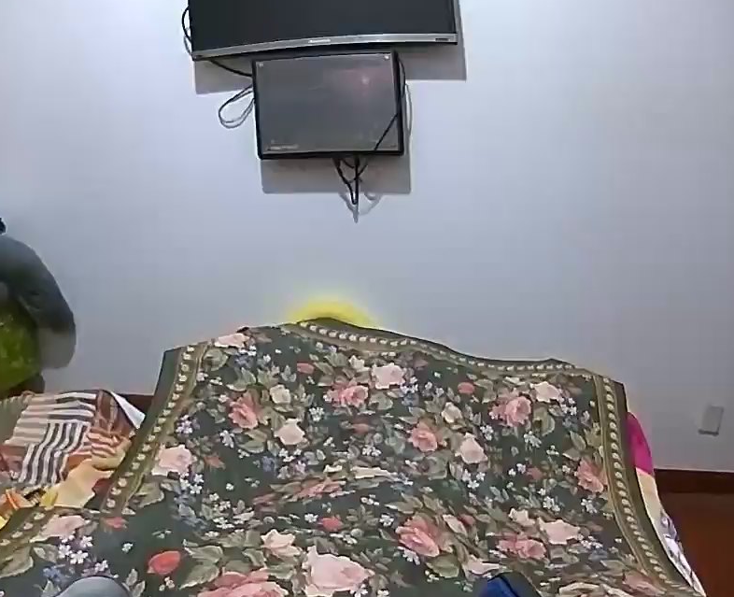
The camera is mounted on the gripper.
**Question:** What depth does the camera see the surface at (313, 359) at?
**Answer:** roughly 901 mm

**Question:** Quick one: depth of the surface at (621, 171)?
**Answer:** roughly 1493 mm

**Question:** How long would a straight line from the surface at (17, 419) to the surface at (520, 591) be?
**Answer:** roughly 1253 mm

